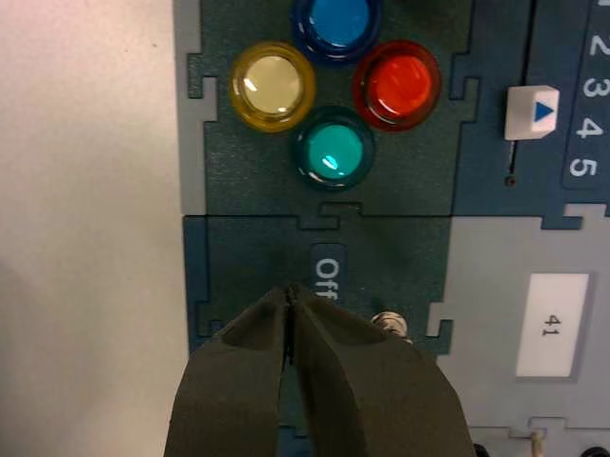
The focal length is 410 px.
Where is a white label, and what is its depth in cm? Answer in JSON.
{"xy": [555, 300], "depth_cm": 17.3}
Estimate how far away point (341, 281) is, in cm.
17.2
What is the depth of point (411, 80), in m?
0.146
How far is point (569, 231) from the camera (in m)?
0.166
